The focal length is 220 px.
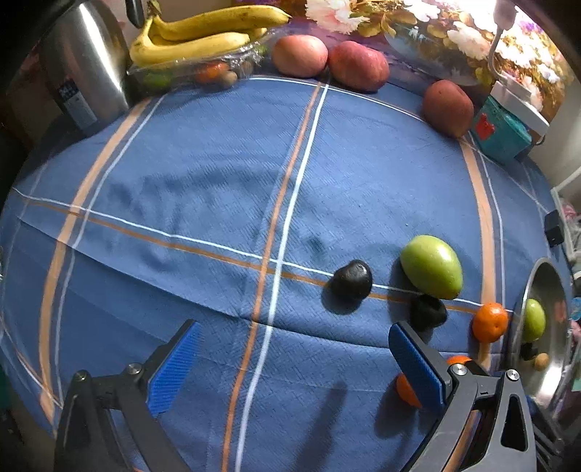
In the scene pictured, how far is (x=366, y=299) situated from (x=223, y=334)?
0.099 metres

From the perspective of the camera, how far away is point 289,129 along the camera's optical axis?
18.6 cm

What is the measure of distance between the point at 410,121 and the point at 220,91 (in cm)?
23.1

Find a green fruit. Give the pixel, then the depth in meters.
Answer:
(431, 265), 0.123 meters

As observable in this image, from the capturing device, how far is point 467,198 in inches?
7.11

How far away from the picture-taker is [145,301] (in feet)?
0.436

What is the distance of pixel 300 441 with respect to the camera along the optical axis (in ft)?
0.376

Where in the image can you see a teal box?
(502, 131)

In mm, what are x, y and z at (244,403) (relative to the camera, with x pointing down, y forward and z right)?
(98, 121, -32)

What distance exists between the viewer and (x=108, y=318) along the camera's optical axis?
12.5cm

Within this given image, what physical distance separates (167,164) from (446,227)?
0.849 feet

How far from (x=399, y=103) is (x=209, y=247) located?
11.43 inches

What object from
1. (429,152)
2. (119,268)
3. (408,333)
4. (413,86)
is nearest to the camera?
(408,333)

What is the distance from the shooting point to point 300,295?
5.69 inches

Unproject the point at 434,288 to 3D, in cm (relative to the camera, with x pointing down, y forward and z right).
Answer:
(2.2, 12.4, 9.2)

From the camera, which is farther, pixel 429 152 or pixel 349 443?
pixel 429 152

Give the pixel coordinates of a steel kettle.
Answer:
[86, 65]

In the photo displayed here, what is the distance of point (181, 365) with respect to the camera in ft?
0.261

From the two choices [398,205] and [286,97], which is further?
[286,97]

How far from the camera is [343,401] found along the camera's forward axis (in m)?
0.126
